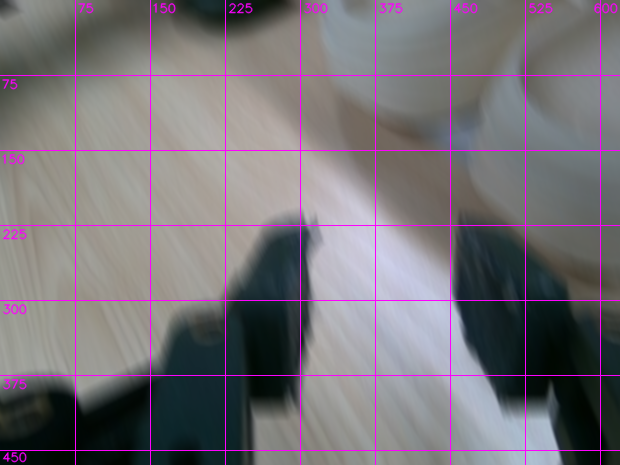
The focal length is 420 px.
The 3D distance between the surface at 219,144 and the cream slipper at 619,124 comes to 18.6 cm.
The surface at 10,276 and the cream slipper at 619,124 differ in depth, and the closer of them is the cream slipper at 619,124.
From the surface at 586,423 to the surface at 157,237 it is 19.1 cm.
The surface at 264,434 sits 15.0 cm from the camera.
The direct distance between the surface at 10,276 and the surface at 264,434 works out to 15.6 cm.
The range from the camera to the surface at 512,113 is 12.1 cm.
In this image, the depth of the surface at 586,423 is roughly 6.1 cm.
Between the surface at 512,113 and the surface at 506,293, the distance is 7.1 cm.
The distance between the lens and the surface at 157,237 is 21.1 cm.
